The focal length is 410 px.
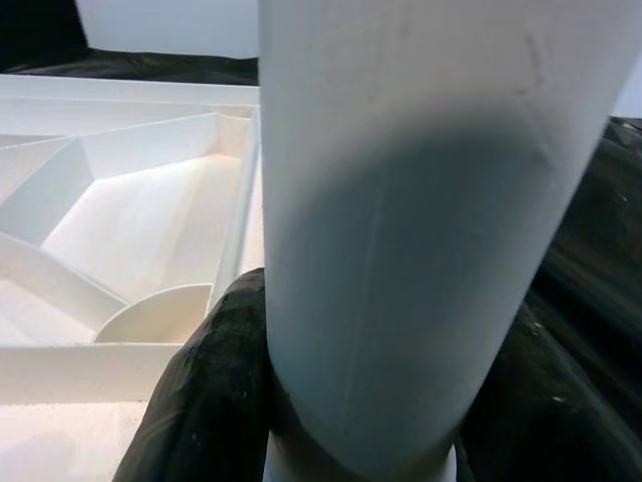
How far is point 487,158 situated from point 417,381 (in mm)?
30

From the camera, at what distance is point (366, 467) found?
0.200 feet

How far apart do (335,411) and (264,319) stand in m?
0.018

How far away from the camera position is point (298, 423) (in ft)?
0.204

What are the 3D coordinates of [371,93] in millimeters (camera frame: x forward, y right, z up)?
(48, 6, 18)

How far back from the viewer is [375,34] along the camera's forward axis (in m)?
0.046

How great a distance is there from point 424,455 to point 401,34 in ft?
0.188

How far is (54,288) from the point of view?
0.717ft

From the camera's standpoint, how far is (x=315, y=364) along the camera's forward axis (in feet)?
0.182

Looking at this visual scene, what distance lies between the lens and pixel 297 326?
0.181ft

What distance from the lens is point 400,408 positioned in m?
0.055

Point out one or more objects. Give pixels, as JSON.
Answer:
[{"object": "white table leg", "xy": [422, 222]}, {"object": "upturned white tabletop", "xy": [131, 215]}]

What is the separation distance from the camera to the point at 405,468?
61 mm

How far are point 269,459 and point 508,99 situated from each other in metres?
0.067

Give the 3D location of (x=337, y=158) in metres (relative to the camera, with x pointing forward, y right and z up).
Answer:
(0.053, 0.002, 0.011)
